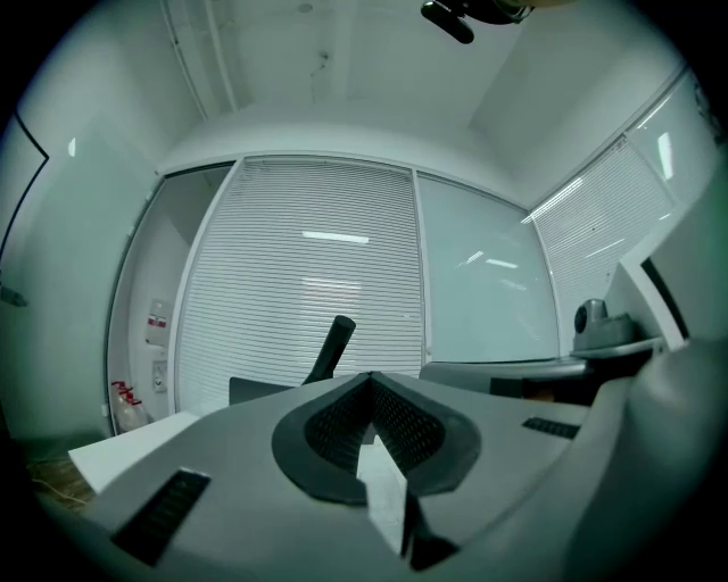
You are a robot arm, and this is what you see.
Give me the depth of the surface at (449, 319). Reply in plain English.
Estimated at 80.7 cm.
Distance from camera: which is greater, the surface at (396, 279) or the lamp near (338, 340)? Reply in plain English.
Probably the surface at (396, 279).
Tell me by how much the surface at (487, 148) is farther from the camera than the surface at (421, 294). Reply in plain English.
It's 57.2 cm farther away.
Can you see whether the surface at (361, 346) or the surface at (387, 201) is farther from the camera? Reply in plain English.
The surface at (387, 201) is deeper.
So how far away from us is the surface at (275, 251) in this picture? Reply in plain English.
Maybe 76.5 cm.
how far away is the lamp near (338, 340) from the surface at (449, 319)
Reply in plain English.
They're about 68.0 cm apart.
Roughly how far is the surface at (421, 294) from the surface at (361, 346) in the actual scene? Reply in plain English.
About 37.8 cm.
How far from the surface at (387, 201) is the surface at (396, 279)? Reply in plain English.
Straight line: 48.7 cm.
